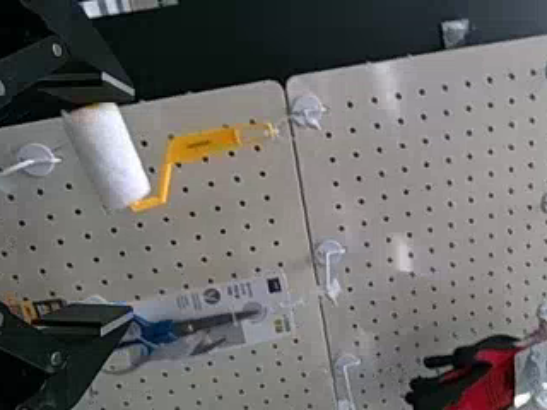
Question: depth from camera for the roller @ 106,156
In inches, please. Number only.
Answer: 11.6

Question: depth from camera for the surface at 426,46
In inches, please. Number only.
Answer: 16.9

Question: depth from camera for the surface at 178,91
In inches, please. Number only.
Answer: 16.4

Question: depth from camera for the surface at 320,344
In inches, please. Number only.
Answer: 19.6

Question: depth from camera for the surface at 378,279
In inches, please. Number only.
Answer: 18.8

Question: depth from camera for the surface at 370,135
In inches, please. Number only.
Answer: 16.6

